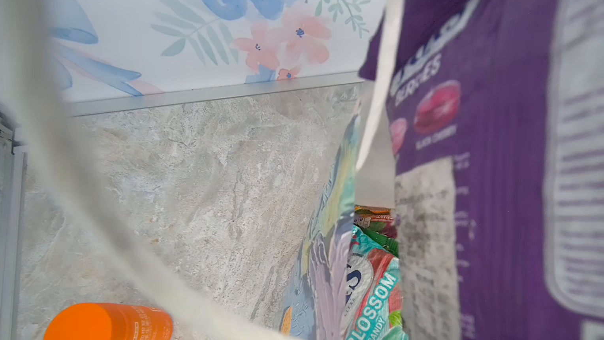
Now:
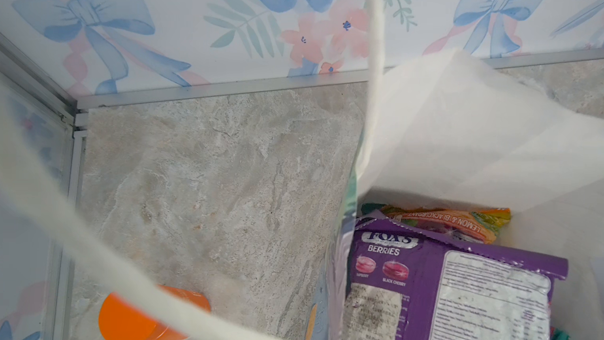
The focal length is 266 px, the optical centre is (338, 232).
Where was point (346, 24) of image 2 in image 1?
[299, 31]
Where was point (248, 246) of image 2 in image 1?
[210, 257]
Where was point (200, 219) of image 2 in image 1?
[158, 232]
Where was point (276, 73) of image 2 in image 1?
[233, 80]
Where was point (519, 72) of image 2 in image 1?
hidden
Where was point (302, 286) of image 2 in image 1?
[267, 292]
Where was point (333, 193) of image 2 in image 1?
[295, 198]
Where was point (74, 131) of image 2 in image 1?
[14, 146]
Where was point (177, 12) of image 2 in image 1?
[120, 20]
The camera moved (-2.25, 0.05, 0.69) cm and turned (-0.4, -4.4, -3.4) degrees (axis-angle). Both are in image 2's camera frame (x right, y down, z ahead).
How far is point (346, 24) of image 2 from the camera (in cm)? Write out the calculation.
Same point in image 1: (299, 31)
Lens distortion: small, but non-square pixels can throw off triangulation
Depth ≈ 39.1 cm
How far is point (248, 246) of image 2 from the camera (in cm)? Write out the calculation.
Same point in image 1: (210, 257)
Lens distortion: small
With the camera's turn undone = (210, 257) rotated by (0.4, 4.4, 3.4) degrees = (233, 248)
Parallax in x = 233 - 248 = -15 px
Pixels from centre = 233 - 338 = -105 px
Depth = (focal length · move right - pixels from centre · move ahead) / parallax = (266 · (-2.25) - (-105) · 0.69) / (-15) = (-598.5 - (-72.45)) / (-15) = -526.05 / (-15) = 35.1 cm
